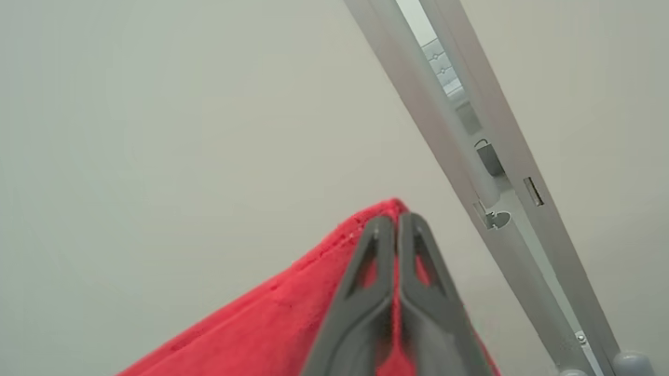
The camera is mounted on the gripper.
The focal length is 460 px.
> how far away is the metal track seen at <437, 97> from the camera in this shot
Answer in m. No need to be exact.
0.43
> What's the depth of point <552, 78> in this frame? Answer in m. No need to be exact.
0.39
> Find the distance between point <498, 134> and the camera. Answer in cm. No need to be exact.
42
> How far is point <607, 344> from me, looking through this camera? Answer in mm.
493
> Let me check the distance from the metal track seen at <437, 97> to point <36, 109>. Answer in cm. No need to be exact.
46
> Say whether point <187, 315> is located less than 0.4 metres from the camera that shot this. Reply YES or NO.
NO
